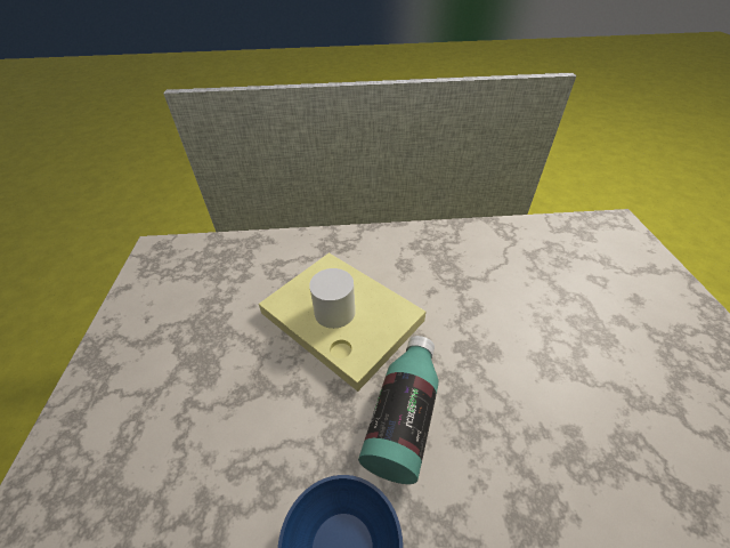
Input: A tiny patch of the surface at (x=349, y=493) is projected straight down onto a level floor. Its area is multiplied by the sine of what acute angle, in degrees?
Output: 40
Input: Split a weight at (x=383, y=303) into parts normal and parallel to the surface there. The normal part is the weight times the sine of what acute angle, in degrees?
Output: 90
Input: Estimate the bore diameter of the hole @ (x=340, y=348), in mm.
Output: 26
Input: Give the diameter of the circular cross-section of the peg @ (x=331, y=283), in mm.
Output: 52
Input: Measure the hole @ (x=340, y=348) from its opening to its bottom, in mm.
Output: 8
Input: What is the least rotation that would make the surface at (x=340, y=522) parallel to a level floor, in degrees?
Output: 0
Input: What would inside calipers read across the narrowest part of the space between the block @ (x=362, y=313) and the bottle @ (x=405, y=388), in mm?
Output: 14
